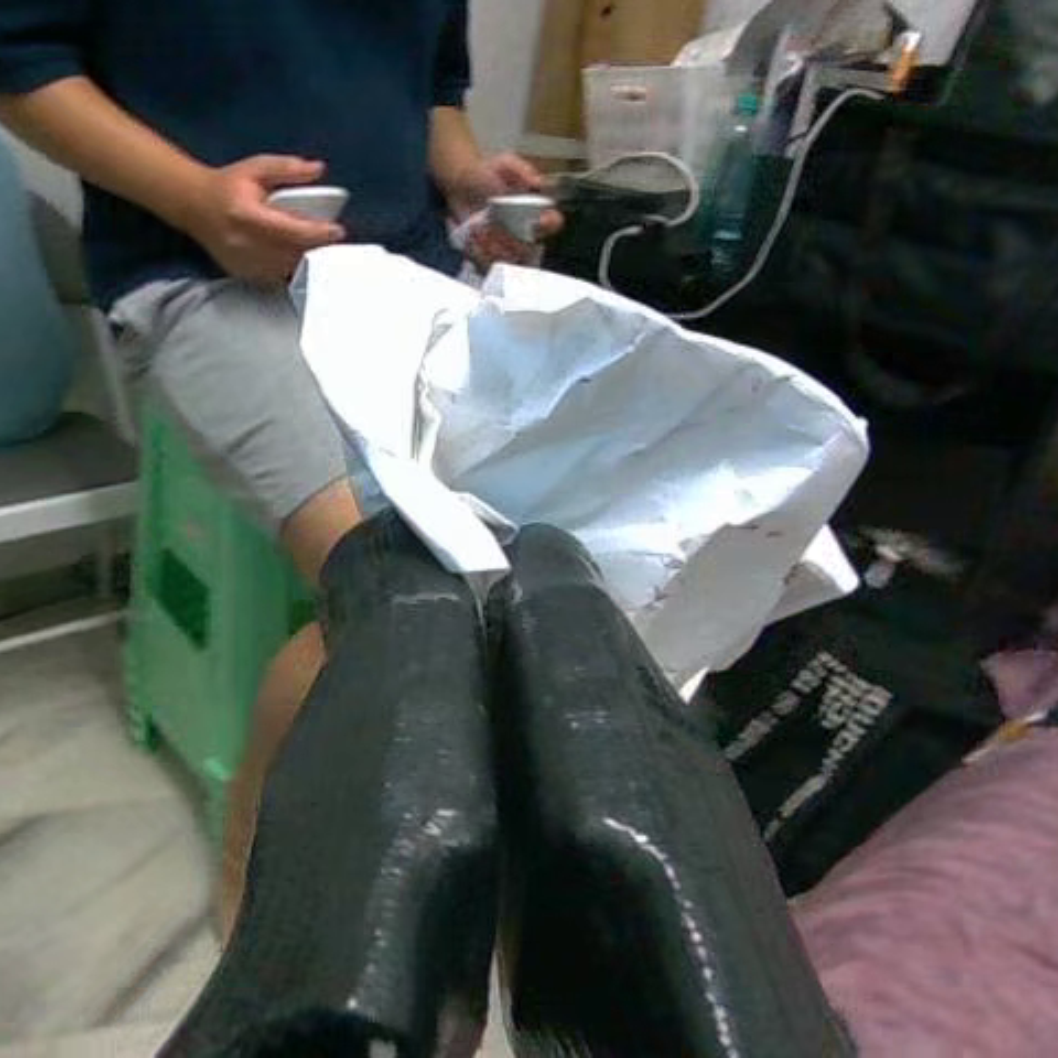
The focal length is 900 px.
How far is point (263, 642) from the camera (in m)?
0.939
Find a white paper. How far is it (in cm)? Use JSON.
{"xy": [527, 397], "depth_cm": 10.7}
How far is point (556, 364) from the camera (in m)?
0.105
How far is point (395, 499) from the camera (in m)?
0.092
